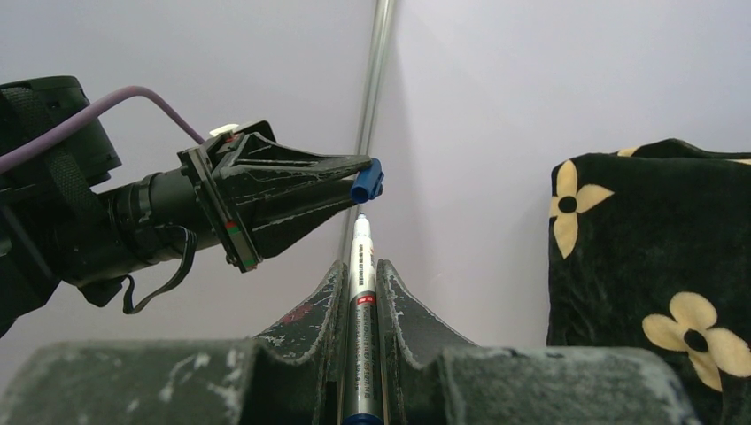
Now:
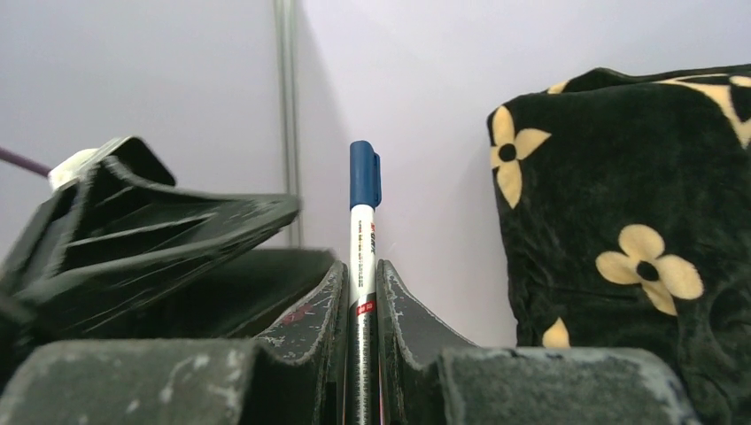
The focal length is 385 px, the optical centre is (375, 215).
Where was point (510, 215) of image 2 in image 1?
[561, 264]
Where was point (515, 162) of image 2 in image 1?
[574, 214]
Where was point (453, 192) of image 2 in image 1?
[507, 235]
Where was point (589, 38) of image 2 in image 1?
[667, 110]
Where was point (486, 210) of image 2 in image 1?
[537, 256]
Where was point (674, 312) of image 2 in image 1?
[719, 388]
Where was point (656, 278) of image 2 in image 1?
[705, 349]
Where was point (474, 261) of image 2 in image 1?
[516, 306]
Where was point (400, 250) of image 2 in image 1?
[446, 282]
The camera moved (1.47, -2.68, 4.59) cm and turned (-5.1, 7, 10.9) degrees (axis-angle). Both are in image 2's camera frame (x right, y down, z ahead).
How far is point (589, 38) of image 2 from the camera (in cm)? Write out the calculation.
Same point in image 1: (667, 110)
Lens distortion: small
Without the rotation = (667, 110) rotated by (5.1, -7, -10.9) degrees = (581, 35)
Disparity in x = 581 - 589 = -8 px, too small to triangulate
Estimated depth ~ 61.8 cm
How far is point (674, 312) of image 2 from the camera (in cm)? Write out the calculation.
Same point in image 1: (719, 388)
Lens distortion: small
Without the rotation = (719, 388) rotated by (5.1, -7, -10.9) degrees = (655, 279)
Disparity in y = 279 - 312 = -33 px
Pixels from centre = 279 - 215 = 64 px
Depth = (focal length * move down - pixels from centre * move ahead) / disparity = (385 * (-2.68) - 64 * 4.59) / (-33) = (-1031.8 - 293.76) / (-33) = -1325.56 / (-33) = 40.2 cm
